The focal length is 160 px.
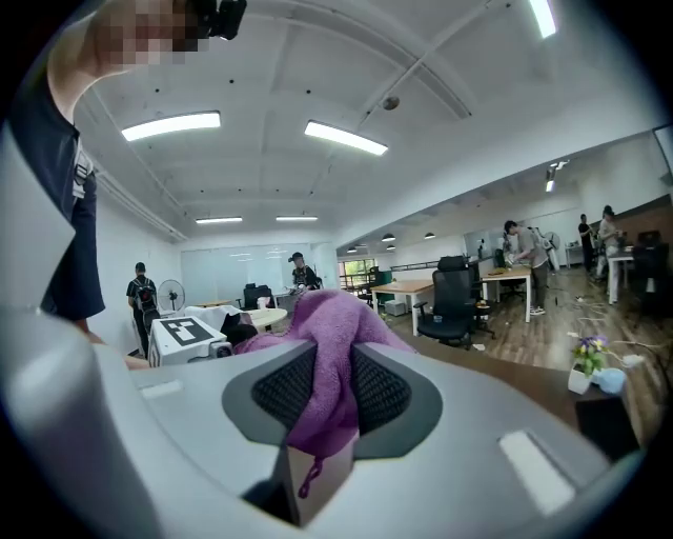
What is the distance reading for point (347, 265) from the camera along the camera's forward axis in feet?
20.61

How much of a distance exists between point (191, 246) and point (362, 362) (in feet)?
20.39

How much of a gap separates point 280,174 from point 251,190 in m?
1.04

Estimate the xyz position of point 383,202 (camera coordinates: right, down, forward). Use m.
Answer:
(1.133, -1.460, 3.681)

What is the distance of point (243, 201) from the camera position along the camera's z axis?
4120 mm

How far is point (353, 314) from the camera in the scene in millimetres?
103

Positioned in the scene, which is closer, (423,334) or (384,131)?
(423,334)

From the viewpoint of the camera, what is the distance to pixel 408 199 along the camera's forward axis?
3.03 m

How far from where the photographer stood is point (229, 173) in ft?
9.86

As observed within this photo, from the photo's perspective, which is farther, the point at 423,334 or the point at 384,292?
the point at 384,292

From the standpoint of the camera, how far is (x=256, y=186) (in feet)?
12.46

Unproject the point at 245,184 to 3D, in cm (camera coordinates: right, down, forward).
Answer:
(-241.2, -203.8, 360.4)

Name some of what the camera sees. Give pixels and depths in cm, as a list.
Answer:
- purple cloth (328,335): 9.4 cm

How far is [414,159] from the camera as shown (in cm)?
271.3

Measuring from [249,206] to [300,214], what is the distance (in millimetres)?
1870

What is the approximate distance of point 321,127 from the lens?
4.936 feet

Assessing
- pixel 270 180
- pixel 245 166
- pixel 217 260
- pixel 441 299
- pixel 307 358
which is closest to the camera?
pixel 307 358

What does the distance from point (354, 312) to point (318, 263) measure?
19.357 feet
